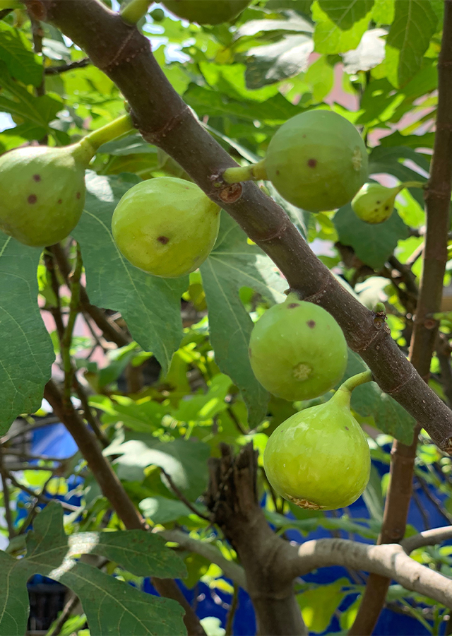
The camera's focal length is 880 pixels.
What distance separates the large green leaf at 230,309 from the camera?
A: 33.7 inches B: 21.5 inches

B

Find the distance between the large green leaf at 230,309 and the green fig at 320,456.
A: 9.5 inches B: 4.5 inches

A

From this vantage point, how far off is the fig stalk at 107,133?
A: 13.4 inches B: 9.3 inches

A

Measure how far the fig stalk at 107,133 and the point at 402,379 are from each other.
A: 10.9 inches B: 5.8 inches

B

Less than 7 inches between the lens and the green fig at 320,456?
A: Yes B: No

B

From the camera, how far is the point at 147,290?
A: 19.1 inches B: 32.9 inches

A

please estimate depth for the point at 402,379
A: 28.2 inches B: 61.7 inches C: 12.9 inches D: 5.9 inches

C

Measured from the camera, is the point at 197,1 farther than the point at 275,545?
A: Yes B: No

B

